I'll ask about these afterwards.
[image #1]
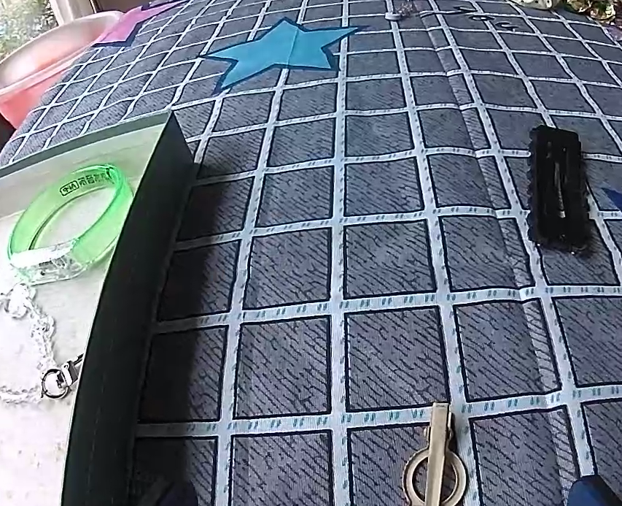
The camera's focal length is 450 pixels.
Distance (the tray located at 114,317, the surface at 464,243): 135 mm.
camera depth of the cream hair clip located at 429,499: 112 mm.
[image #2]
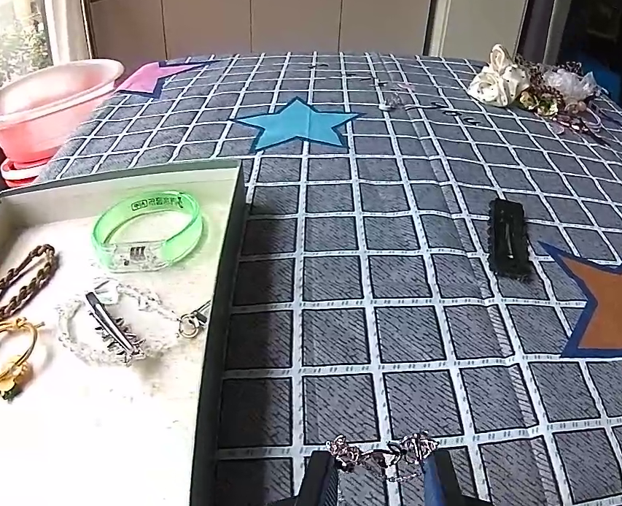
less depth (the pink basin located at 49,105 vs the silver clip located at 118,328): The silver clip.
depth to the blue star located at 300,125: 430 mm.
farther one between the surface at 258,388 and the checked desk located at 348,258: The checked desk located at 348,258.
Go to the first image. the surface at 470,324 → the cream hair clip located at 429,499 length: 64 mm.
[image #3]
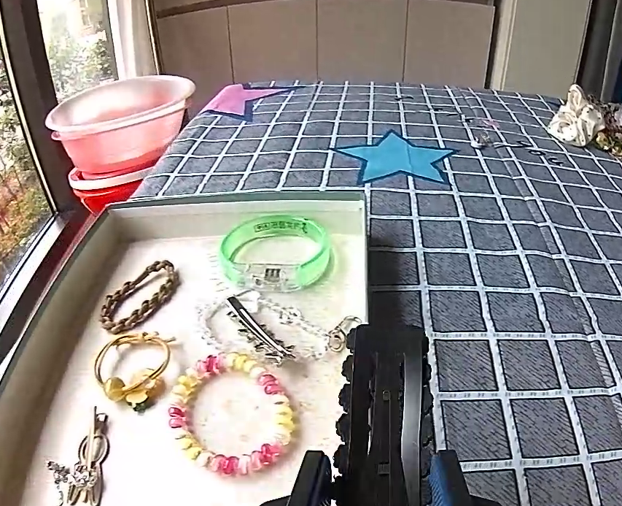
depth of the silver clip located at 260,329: 253 mm.
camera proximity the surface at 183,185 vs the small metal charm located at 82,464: The small metal charm located at 82,464.
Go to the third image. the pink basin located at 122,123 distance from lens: 939 mm.
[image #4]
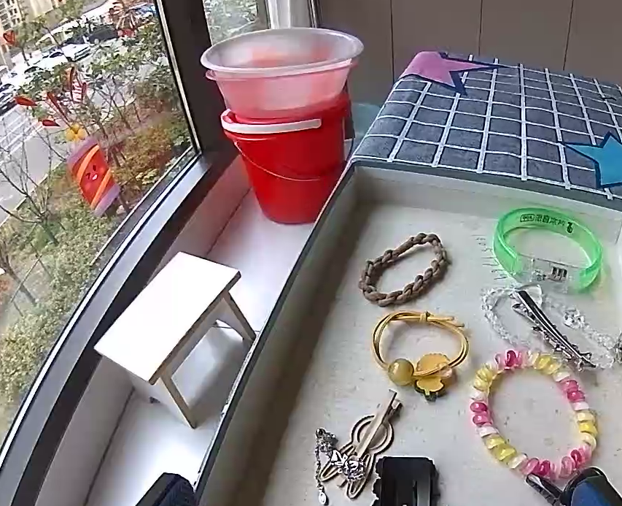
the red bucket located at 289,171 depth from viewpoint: 1136 mm.
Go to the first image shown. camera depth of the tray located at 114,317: 150 mm.
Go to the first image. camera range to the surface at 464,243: 172 mm.
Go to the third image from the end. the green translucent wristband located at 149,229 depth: 300 mm.
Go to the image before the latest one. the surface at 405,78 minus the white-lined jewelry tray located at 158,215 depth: 1114 mm.
